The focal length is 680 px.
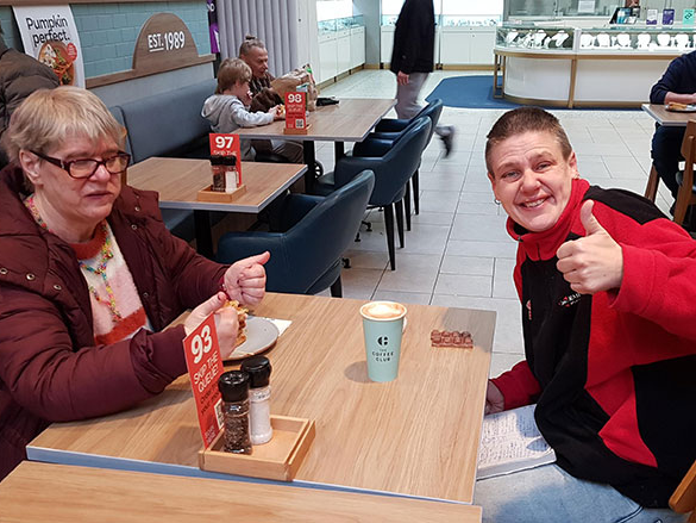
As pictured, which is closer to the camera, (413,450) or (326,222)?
(413,450)

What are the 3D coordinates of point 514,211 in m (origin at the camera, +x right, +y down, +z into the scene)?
(0.38, -0.11, 1.56)

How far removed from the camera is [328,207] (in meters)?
2.74

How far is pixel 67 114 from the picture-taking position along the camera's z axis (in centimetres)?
160

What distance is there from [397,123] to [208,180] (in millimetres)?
2548

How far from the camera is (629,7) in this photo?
426 inches

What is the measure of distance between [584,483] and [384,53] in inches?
581

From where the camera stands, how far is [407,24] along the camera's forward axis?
6764 mm

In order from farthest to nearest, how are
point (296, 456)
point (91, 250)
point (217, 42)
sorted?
1. point (217, 42)
2. point (91, 250)
3. point (296, 456)

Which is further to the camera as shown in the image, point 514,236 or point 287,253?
point 287,253

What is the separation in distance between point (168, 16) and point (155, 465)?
208 inches

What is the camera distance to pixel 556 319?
1.49 meters

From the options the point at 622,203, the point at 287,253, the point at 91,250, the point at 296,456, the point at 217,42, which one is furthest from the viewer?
the point at 217,42

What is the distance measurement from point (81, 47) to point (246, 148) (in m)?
1.30

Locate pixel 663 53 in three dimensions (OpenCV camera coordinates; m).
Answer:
(4.43, -2.93, 9.57)

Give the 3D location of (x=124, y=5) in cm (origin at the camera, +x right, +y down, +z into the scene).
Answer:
(-169, -193, 513)

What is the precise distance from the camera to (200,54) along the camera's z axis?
257 inches

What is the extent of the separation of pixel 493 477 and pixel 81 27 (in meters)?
4.33

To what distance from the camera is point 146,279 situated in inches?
73.3

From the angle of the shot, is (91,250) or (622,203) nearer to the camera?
(622,203)

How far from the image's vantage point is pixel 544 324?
5.03 feet

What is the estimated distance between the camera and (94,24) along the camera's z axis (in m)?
4.79

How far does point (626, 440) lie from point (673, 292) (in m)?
0.35
